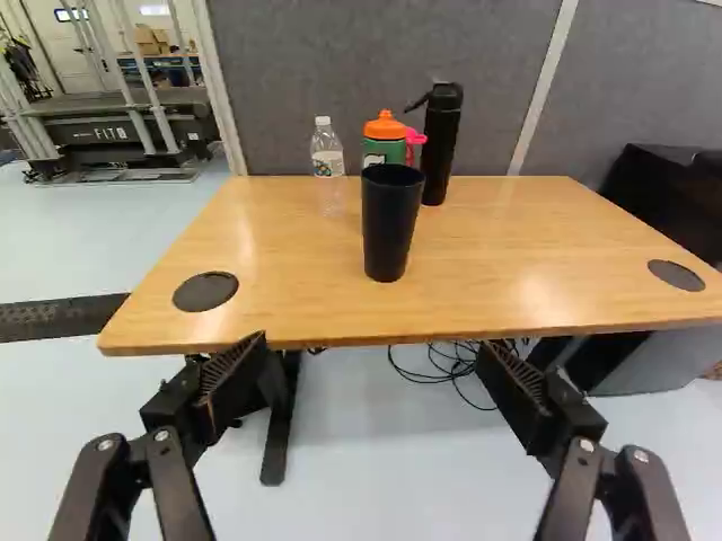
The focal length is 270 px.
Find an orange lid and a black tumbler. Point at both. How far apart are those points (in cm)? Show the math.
Orange lid: pixel (381, 129), depth ≈ 42.4 cm
Black tumbler: pixel (379, 207), depth ≈ 36.3 cm
Offset across the image ≈ 14.2 cm
Depth offset = 42.4 − 36.3 = 6.1 cm
Distance = √(offset across the image² + depth offset²) = √(14.2² + 6.1²) = 15.5 cm
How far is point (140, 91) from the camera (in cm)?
232.4
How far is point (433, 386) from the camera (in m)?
1.07
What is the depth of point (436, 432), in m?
0.94
